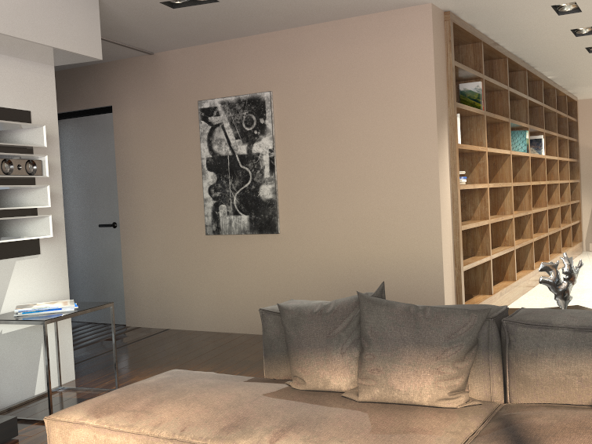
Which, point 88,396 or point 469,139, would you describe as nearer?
point 88,396

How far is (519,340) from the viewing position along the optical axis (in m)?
2.42

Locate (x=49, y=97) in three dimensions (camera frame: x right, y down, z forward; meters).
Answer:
(-1.61, -0.81, 4.61)

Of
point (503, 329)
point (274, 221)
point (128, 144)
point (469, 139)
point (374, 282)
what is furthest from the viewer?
point (128, 144)

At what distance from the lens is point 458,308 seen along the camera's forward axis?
8.15ft

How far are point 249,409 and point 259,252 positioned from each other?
11.2ft

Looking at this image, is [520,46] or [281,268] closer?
[281,268]

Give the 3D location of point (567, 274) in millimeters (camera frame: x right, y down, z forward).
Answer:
(1210, 233, 3016)

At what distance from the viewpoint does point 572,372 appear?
2282 mm

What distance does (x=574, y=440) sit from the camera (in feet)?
6.19

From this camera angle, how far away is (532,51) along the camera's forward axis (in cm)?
687

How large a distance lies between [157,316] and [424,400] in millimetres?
4452

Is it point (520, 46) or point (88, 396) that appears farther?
point (520, 46)

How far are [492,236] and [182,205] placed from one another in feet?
10.2

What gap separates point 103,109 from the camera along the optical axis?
264 inches

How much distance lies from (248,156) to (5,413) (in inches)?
107

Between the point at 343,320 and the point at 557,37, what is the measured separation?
4744 millimetres

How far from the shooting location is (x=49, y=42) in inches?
161

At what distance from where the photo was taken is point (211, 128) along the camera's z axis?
5969 millimetres

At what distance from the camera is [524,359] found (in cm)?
240

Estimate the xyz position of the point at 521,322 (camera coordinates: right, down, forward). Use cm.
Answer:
(81, 36, 244)

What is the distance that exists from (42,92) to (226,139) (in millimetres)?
1704

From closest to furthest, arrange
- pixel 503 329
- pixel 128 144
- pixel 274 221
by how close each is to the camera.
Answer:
pixel 503 329 < pixel 274 221 < pixel 128 144
